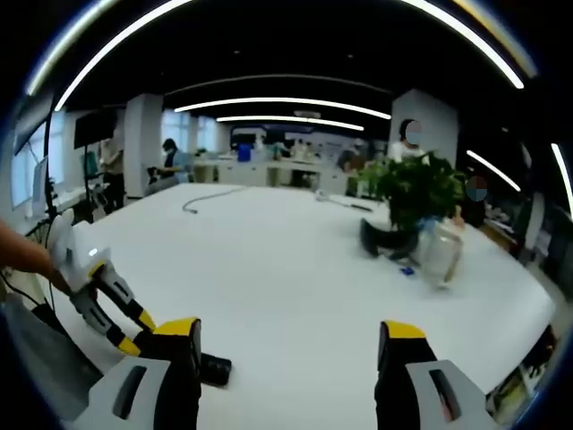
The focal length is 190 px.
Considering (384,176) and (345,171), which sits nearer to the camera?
(384,176)

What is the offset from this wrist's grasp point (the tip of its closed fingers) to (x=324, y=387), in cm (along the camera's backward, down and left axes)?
(-4.4, 13.7, -3.3)

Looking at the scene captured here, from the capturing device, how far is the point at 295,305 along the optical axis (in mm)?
307

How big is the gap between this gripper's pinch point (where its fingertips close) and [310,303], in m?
0.20

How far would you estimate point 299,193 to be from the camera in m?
1.07

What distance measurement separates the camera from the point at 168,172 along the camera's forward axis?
2.05 metres

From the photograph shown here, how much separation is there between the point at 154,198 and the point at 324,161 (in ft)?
9.29

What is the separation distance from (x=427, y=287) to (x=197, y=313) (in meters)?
0.49

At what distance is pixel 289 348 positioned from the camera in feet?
0.75

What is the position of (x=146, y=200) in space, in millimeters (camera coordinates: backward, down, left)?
(-810, -167, 769)

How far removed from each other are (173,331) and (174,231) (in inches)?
20.87

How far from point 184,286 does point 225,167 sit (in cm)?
251.1

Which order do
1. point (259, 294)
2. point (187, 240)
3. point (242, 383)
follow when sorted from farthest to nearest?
point (187, 240) → point (259, 294) → point (242, 383)

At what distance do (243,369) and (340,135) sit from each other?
4254 millimetres

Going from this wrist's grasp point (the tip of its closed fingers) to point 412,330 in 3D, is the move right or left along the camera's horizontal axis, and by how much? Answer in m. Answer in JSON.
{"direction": "right", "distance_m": 0.060}

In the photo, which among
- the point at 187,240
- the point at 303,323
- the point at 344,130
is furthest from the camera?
the point at 344,130

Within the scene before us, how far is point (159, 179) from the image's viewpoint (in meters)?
2.03

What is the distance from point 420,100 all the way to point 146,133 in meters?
4.62

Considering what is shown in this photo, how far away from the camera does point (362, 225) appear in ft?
1.63

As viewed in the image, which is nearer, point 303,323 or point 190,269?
point 303,323

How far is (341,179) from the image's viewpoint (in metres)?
2.45

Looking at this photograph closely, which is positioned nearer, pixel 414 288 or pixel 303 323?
pixel 303 323

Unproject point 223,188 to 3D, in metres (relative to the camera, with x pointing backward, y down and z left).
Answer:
(-1.064, -0.252, 0.386)

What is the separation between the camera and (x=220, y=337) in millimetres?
231

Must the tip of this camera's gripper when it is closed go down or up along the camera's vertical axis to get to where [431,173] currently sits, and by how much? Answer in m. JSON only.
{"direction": "up", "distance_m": 0.214}

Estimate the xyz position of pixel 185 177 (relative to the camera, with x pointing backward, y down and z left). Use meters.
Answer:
(-2.122, -0.684, 1.318)

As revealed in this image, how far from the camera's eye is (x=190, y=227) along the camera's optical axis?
0.56 m
